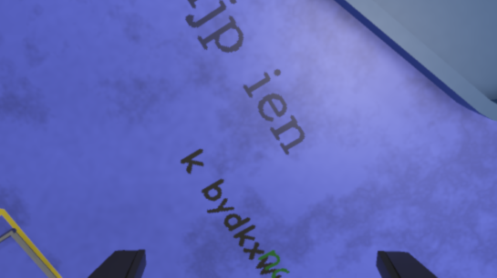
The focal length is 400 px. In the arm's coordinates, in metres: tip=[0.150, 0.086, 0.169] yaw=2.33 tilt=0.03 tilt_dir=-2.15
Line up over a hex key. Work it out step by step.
Hex key: pixel (22, 245)
Where the gripper would land: (256, 162)
Error right in the image ≈ -0.127 m
Error up in the image ≈ -0.049 m
Image right, in the arm's axes = (cos(yaw), sin(yaw)) = (cos(2.33), sin(2.33)) = (-0.688, 0.725)
Image up, in the arm's axes = (-sin(yaw), cos(yaw)) = (-0.725, -0.688)
Move = error right × image right + error up × image up = -0.127 × (-0.688, 0.725) + (-0.049) × (-0.725, -0.688) = (0.123, -0.058) m
New position = tip + move = (0.150, 0.086) + (0.123, -0.058) = (0.273, 0.028) m
Distance to move = √(0.123² + (-0.058)²) = 0.136 m
Lined up before the move (within 0.02 m)? 0.136 ≥ 0.02, so no
